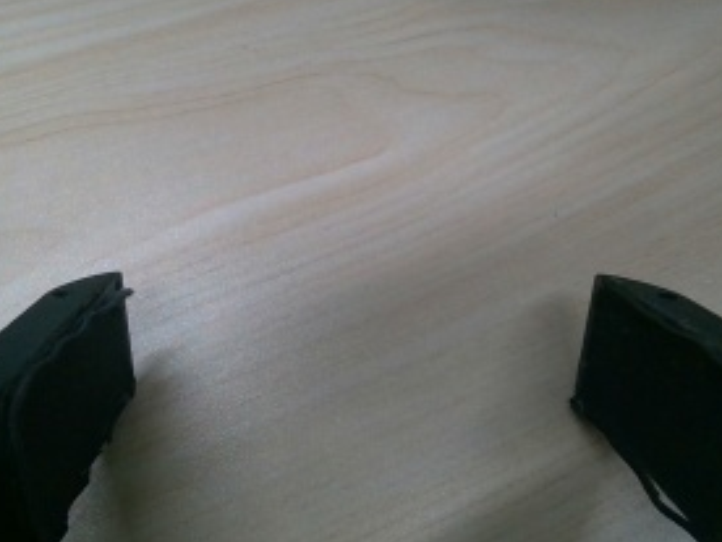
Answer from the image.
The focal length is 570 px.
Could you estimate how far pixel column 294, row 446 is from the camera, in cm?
Roughly 9.7 centimetres from the viewpoint.
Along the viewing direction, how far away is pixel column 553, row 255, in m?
0.120 metres or so.
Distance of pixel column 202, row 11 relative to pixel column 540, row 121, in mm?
Best guess: 91 millimetres.
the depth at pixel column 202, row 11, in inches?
Close to 5.8 inches.
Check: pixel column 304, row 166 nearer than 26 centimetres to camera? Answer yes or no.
yes
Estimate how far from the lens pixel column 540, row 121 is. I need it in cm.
The depth is 13.8 centimetres.
